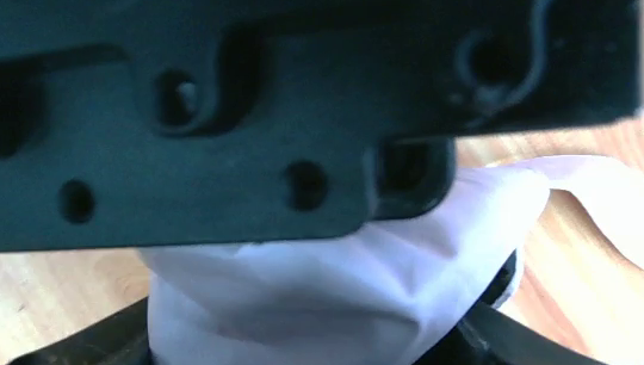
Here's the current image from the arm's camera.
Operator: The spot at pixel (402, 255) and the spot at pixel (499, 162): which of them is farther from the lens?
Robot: spot at pixel (499, 162)
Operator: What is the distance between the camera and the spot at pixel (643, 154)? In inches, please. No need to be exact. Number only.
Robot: 8
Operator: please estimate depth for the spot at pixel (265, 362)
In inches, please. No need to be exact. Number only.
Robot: 3
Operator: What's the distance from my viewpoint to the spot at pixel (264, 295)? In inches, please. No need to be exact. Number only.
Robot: 3
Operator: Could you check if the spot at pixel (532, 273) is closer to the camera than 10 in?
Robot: yes
